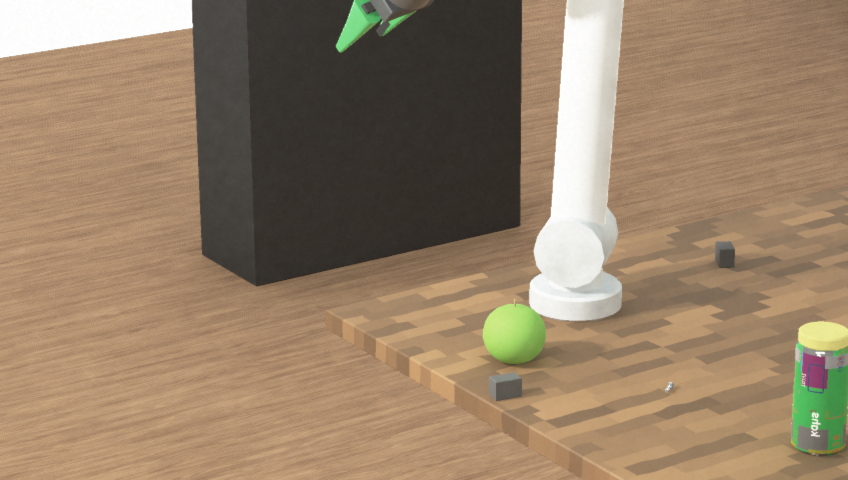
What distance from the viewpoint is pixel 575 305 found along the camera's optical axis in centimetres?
300.8

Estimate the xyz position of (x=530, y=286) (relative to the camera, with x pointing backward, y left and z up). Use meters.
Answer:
(-3.061, -0.146, -0.064)

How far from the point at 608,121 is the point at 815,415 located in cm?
55.8

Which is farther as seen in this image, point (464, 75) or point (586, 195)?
point (464, 75)

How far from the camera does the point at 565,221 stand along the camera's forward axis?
2983mm

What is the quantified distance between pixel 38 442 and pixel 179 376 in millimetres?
412

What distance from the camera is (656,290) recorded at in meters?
3.133

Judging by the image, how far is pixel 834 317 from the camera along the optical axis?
3.030 m

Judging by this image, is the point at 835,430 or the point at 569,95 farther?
the point at 569,95

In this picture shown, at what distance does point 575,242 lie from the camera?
2989mm

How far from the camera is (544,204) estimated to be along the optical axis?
5.802 m

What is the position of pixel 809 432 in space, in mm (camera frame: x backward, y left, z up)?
(-2599, -449, -224)

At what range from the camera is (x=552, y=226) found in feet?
9.811

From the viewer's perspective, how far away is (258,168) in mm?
5149

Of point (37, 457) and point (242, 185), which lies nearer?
point (37, 457)

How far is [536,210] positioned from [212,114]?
3.146 ft

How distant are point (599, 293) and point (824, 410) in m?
0.509
